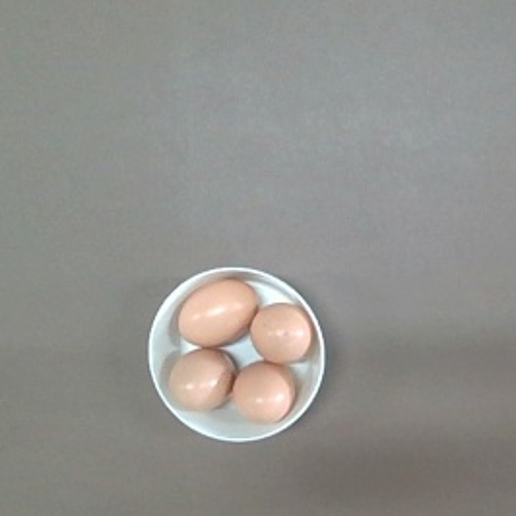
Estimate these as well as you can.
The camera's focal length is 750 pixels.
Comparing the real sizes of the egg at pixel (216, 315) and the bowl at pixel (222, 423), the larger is the bowl.
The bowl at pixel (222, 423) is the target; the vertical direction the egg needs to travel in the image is down.
